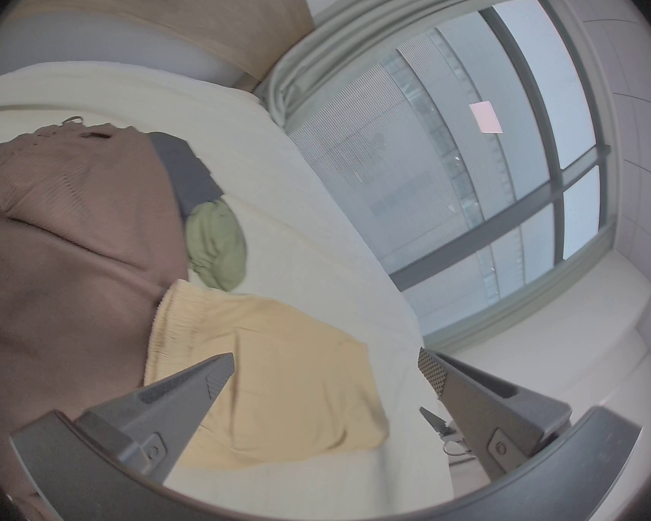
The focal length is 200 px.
(1) Any idea how far the spot at pixel x=441, y=279 is from the spot at pixel x=208, y=305?
[A] 1639 mm
[B] 2546 mm
Solution: A
(2) Work out how far the spot at pixel x=479, y=334 is from the camera's viewpoint.
[A] 390 mm
[B] 773 mm
[C] 3043 mm
[D] 1534 mm
Solution: D
(3) How far is it from the spot at pixel x=260, y=118 over to the spot at pixel x=479, y=334?
[A] 2335 mm
[B] 1420 mm
Solution: A
(4) Please tell me the depth of the spot at pixel x=208, y=305 as seen from the camera.
[A] 156 mm
[B] 95 mm
Solution: A
